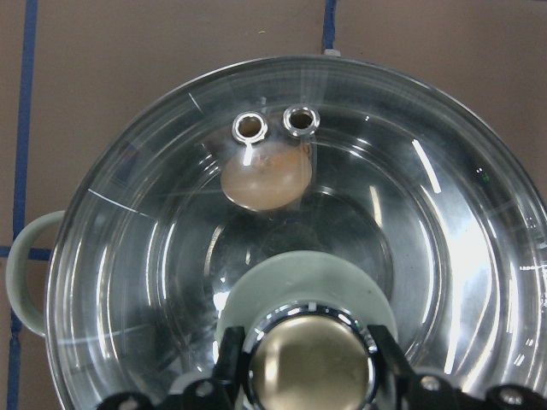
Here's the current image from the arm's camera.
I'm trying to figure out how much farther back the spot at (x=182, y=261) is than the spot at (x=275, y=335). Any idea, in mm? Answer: 141
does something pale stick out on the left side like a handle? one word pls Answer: Yes
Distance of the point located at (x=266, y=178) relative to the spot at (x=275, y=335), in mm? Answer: 144
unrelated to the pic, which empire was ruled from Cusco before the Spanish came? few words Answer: The Inca Empire
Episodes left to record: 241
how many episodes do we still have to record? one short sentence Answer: There are 241 episodes left to record.
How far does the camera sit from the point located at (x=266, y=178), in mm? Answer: 261
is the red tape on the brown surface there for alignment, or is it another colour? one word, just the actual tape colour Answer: Blue
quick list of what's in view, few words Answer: Glass lid, metal pot, tape lines, gripper, orange-beige oval item
